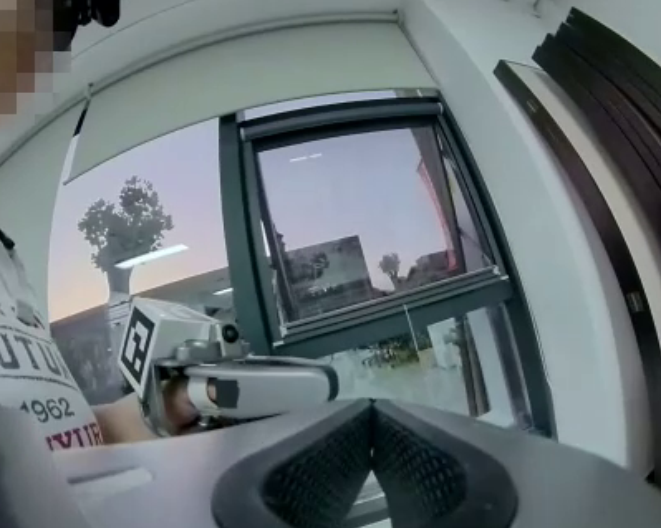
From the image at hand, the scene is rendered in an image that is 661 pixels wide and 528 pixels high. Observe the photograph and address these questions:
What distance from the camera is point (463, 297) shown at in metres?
0.76

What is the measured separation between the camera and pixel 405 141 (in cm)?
97.0

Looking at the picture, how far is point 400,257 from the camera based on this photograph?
0.85m

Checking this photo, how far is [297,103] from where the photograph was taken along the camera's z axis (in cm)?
92.3

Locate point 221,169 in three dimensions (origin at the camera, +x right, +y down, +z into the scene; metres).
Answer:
(-0.393, -0.333, 0.858)

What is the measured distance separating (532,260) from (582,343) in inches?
12.24

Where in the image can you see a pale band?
[236, 75]

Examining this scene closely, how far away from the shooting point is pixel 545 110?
0.52 meters

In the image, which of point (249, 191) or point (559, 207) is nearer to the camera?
point (559, 207)

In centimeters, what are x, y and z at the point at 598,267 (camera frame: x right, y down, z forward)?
(73.4, -0.4, 45.7)

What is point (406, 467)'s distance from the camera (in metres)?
0.07

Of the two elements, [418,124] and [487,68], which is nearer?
[487,68]

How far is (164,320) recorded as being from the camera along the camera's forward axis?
0.18 m

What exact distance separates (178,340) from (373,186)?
863mm

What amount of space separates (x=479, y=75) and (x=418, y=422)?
1.09m

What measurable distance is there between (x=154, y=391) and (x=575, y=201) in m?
0.93

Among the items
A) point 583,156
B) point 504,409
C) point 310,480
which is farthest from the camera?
point 504,409

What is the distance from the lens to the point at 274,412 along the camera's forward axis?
140 millimetres
